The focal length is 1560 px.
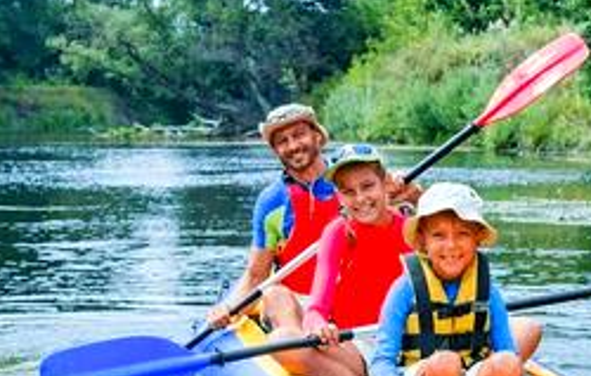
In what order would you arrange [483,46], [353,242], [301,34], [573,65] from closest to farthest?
[353,242] < [573,65] < [483,46] < [301,34]

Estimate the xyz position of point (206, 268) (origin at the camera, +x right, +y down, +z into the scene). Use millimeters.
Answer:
(-671, 609, 11846)

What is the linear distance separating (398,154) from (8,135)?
18.9 meters

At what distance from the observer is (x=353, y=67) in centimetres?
4399

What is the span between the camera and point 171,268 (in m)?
11.9

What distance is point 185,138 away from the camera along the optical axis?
44.1 meters

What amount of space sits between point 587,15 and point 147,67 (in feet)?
79.9

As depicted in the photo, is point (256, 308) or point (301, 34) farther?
point (301, 34)

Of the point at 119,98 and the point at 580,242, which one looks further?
the point at 119,98

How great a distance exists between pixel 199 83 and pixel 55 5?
9.32 meters

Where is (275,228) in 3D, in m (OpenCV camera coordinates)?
(-0.09, 0.18, 6.90)

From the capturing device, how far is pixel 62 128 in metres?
51.5

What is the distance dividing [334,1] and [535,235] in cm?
3664

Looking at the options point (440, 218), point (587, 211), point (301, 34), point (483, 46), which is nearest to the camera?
point (440, 218)

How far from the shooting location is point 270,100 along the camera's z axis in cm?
4829

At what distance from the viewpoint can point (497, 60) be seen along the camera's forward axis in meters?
32.8

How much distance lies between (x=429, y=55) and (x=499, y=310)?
31.2 metres

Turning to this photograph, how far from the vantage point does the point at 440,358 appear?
4.63 m

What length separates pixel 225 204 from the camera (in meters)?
17.9

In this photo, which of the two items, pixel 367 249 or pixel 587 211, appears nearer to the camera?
pixel 367 249

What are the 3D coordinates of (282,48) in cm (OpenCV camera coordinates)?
(-40, -432, 4838)

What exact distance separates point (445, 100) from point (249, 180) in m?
10.7

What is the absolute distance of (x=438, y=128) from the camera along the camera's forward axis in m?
32.9
